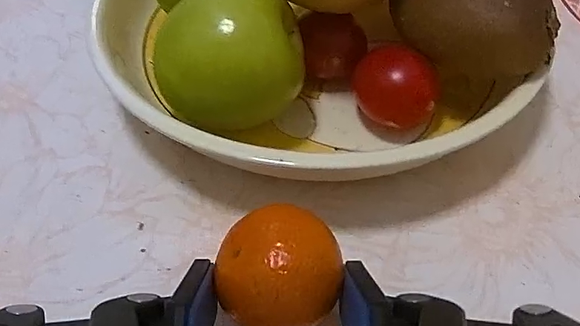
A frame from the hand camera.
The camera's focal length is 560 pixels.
Return the name of the smaller real object: the kiwi or the small orange near (279, 263).
Answer:
the small orange
To land on the small orange near (279, 263), should the kiwi move up or down on screen?
Answer:
down
Taking the small orange near (279, 263) as reference, does the kiwi lie to the right or left of it in the picture?
Answer:
right
